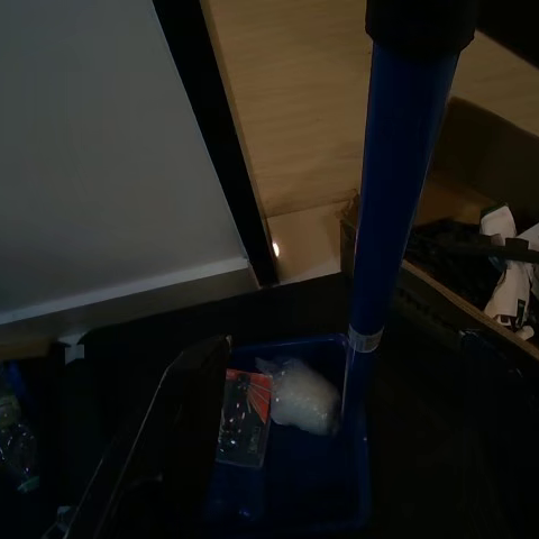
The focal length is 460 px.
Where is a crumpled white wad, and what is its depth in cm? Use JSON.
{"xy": [303, 395], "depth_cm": 58.6}
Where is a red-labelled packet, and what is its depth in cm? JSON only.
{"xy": [245, 412], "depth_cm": 60.9}
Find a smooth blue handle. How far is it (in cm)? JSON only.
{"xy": [398, 190], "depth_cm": 12.2}
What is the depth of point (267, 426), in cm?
60.0
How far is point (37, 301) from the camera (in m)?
0.633
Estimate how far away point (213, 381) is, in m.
0.099
